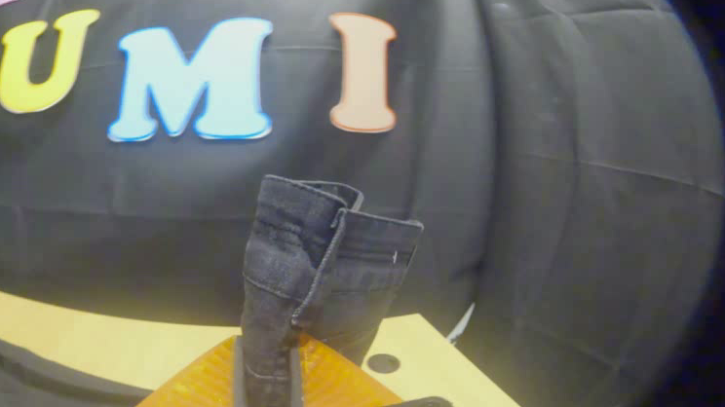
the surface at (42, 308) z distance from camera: 27.9 cm
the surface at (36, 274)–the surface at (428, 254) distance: 91.5 cm
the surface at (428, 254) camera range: 67.6 cm
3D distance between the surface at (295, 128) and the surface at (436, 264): 44.6 cm
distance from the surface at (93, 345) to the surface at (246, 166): 43.0 cm
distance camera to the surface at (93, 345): 26.1 cm
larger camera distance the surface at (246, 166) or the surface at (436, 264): the surface at (436, 264)
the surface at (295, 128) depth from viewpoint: 54.4 cm
